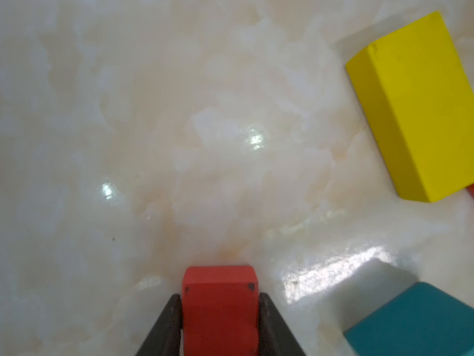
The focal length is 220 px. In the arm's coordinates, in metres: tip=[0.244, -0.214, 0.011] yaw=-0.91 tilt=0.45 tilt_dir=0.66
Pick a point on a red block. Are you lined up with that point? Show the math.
Red block: pixel (220, 338)
Going straight down, the gripper lands at: (220, 307)
Gap right in the picture: about 0.000 m
Gap up in the picture: about -0.001 m
Picture right, in the arm's axes = (cos(yaw), sin(yaw)) = (cos(-0.91), sin(-0.91)) = (0.614, -0.790)
Picture up, in the arm's axes = (-sin(yaw), cos(yaw)) = (0.790, 0.614)
Move = gap right * picture right + gap up * picture up = 0.000 * (0.614, -0.790) + (-0.001) * (0.790, 0.614) = (-0.001, -0.001) m
New position = tip + move = (0.244, -0.214) + (-0.001, -0.001) = (0.243, -0.215) m
Length of the move = sqrt((-0.001)^2 + (-0.001)^2) = 0.001 m
Lined up (within 0.02 m)? 0.001 < 0.02, so yes
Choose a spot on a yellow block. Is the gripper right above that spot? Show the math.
Yellow block: pixel (423, 106)
Going straight down, the gripper lands at: (220, 307)
Gap right in the picture: about 0.070 m
Gap up in the picture: about 0.076 m
Picture right, in the arm's axes = (cos(yaw), sin(yaw)) = (cos(-0.91), sin(-0.91)) = (0.614, -0.790)
Picture up, in the arm's axes = (-sin(yaw), cos(yaw)) = (0.790, 0.614)
Move = gap right * picture right + gap up * picture up = 0.070 * (0.614, -0.790) + 0.076 * (0.790, 0.614) = (0.103, -0.009) m
New position = tip + move = (0.244, -0.214) + (0.103, -0.009) = (0.347, -0.223) m
Length of the move = sqrt(0.103^2 + (-0.009)^2) = 0.103 m
Lined up (within 0.02 m)? 0.103 >= 0.02, so no
